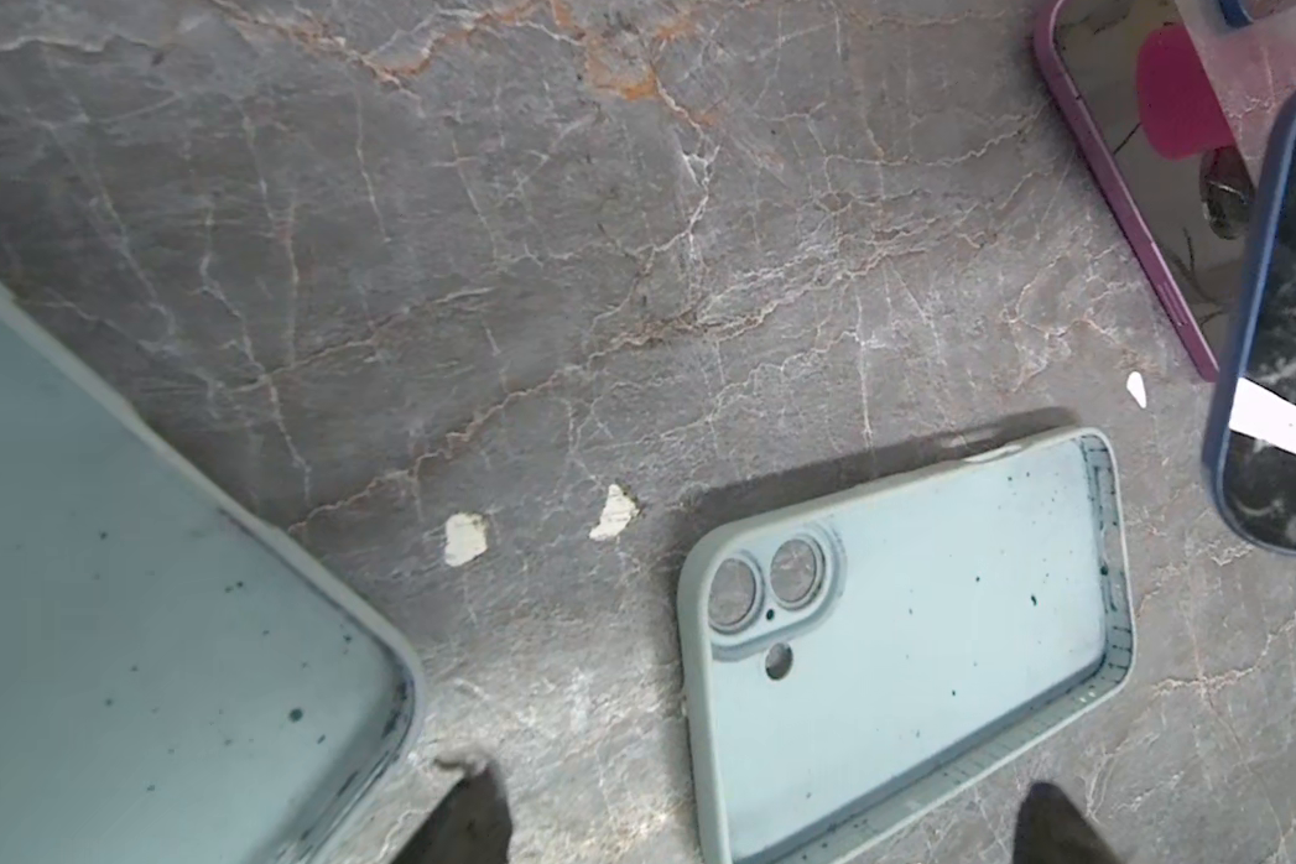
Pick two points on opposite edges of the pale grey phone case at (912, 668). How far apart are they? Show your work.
Actual size ≈ 8.1 cm
Edges: (859, 486), (949, 794)
Apparent size = √((949 − 859)² + (794 − 486)²) = 321 px
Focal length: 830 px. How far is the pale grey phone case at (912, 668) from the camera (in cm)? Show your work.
Distance from the camera = focal length × actual size / apparent size = 830 × 8.1 / 321 = 20.9 cm
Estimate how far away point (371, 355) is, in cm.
14.5
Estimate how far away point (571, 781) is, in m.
0.161
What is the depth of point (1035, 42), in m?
0.252
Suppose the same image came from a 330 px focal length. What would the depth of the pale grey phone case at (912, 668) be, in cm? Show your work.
Distance from the camera = focal length × actual size / apparent size = 330 × 8.1 / 321 = 8.3 cm
